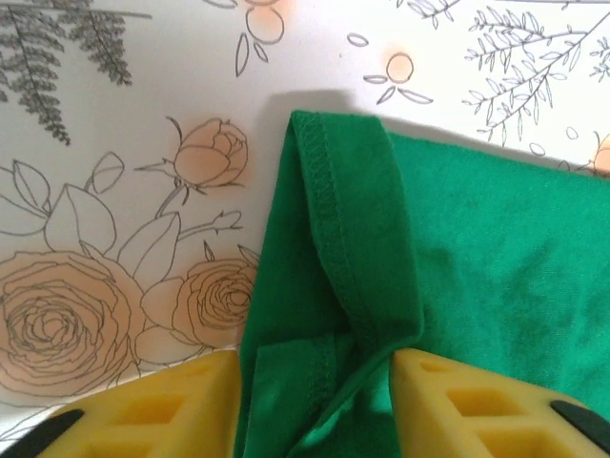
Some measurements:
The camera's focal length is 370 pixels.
**Question:** Relative to the gripper's current aim, how far over and up or down is the green cloth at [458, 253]? Measure in metres.
**Answer:** right by 0.04 / up by 0.02

**Question:** tcp to the green cloth along the approach axis, how far
Measure in metres. Just the number.
**Answer:** 0.03

